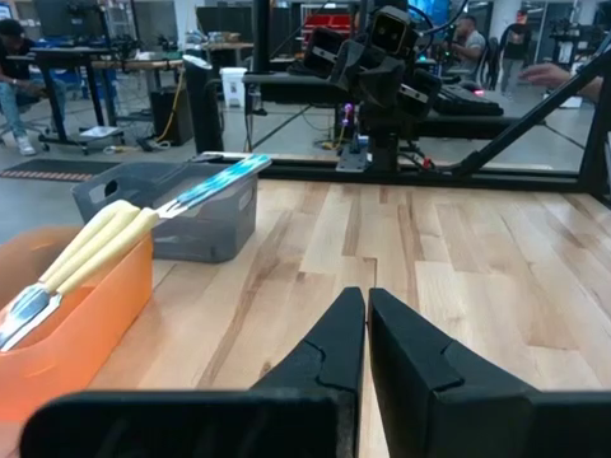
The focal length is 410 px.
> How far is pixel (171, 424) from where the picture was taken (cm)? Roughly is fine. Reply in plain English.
Measured from the camera, pixel (171, 424) is 4 centimeters away.
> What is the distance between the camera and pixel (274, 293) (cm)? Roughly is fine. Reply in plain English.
Relative to the camera, pixel (274, 293) sits at a depth of 43 centimeters.
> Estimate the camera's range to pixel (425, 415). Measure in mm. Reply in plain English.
The estimated depth of pixel (425, 415) from the camera is 61 millimeters.
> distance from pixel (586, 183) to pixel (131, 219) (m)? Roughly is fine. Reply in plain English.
Going straight from pixel (586, 183) to pixel (131, 219) covers 0.71 meters.
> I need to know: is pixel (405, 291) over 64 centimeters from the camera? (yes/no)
no
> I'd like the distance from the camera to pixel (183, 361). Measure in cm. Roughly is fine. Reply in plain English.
Looking through the camera, pixel (183, 361) is about 34 centimeters away.
